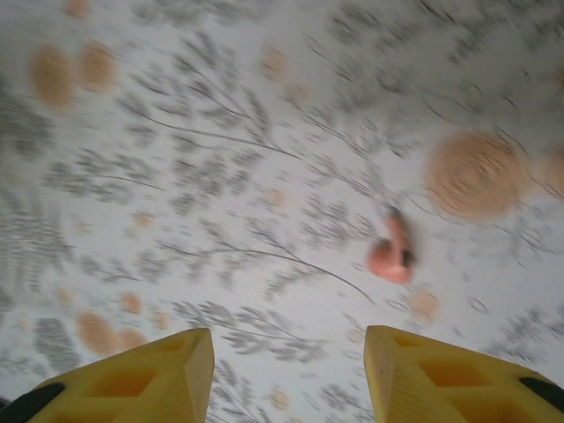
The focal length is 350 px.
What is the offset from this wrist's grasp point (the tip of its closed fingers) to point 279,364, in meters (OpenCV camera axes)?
(-0.004, 0.060, 0.121)

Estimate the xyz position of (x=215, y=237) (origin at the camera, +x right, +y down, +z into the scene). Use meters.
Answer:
(-0.042, 0.016, 0.209)

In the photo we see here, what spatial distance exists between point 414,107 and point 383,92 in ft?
0.05

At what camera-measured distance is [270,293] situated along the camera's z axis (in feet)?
0.67

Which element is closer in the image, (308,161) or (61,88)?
(308,161)

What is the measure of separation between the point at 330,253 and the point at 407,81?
0.09 metres

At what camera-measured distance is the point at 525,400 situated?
5.6 cm

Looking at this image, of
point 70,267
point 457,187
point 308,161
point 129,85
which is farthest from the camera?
point 70,267

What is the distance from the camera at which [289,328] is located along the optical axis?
0.20 m

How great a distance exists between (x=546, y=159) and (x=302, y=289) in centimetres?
13.0

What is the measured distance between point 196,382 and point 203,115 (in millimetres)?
148

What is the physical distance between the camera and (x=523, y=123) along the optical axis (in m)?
0.14

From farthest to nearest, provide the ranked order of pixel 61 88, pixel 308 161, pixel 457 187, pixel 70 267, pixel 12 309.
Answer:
pixel 12 309, pixel 70 267, pixel 61 88, pixel 308 161, pixel 457 187

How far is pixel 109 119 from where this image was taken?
21.6 centimetres

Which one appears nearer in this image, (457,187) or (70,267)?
(457,187)

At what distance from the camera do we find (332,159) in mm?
171

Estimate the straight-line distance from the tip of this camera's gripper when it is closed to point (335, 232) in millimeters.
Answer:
93

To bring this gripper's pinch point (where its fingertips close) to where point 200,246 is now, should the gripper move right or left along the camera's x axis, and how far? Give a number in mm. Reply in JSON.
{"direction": "left", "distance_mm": 54}

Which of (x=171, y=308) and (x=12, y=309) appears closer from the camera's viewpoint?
(x=171, y=308)

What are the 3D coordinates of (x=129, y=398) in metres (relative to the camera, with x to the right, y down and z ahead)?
(-0.027, 0.033, 0.059)

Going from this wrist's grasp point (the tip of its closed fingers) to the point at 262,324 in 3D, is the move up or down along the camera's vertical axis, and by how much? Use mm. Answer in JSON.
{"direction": "down", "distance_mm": 34}

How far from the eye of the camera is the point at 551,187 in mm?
140

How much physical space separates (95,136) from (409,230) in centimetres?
20.2

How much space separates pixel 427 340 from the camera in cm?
7.9

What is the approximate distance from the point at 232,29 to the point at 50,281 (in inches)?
9.86

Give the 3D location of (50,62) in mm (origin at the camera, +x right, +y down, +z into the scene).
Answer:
(-153, -98, 223)

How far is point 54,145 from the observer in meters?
0.24
